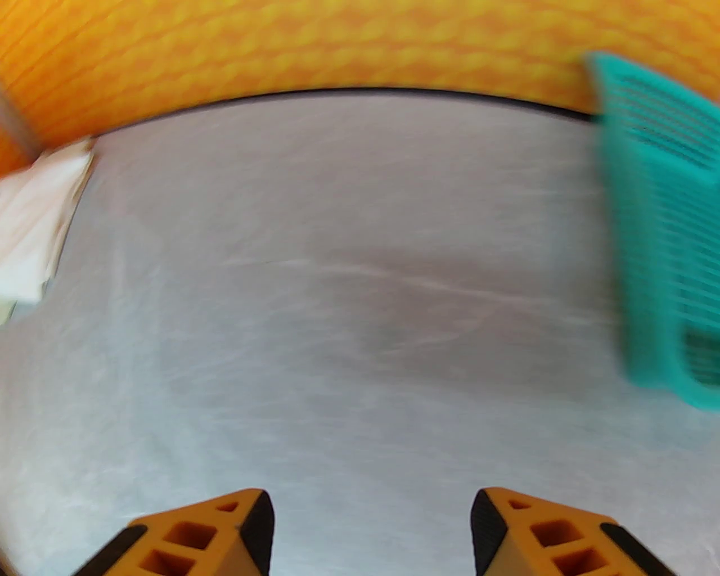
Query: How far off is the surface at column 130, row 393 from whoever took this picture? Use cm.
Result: 27.5 centimetres
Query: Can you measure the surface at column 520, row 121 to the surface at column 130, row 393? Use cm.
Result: 47.4 centimetres
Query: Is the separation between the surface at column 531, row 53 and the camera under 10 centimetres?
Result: no
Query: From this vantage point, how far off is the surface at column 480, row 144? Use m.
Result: 0.339 metres
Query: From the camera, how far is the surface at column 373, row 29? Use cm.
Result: 32.2 centimetres
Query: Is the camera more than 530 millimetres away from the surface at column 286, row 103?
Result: no
